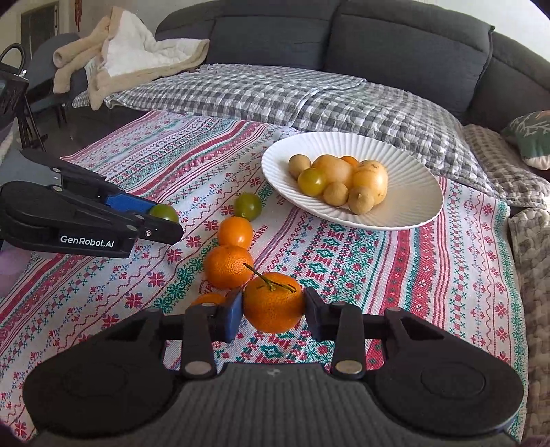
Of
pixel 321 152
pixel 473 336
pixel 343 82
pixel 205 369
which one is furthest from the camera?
pixel 343 82

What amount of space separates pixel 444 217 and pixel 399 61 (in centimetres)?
68.4

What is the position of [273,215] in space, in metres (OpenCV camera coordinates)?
(0.001, -0.020, 0.267)

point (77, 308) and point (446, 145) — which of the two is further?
point (446, 145)

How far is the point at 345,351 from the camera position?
64 mm

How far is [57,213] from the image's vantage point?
0.287 feet

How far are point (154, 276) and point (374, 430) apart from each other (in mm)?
208

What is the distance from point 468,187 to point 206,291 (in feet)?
1.155

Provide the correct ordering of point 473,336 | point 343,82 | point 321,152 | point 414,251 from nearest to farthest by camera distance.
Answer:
1. point 473,336
2. point 414,251
3. point 321,152
4. point 343,82

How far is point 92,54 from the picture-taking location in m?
0.845

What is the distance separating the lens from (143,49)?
40.28 inches

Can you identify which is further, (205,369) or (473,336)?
(473,336)

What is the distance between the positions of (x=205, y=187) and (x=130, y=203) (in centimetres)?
11.3

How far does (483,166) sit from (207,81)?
2.156 feet

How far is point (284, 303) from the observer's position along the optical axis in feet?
0.409

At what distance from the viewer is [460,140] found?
38.1 cm

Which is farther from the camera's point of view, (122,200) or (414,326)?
(122,200)

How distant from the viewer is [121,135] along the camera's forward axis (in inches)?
18.06

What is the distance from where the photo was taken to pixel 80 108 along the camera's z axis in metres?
0.898

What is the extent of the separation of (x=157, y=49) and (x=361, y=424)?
154.6 cm

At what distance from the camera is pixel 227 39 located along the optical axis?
89.7cm

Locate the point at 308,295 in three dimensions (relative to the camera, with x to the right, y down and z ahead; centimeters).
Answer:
(1.7, 3.0, 12.1)

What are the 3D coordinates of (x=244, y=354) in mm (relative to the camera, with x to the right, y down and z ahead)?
(-19, 81, 158)
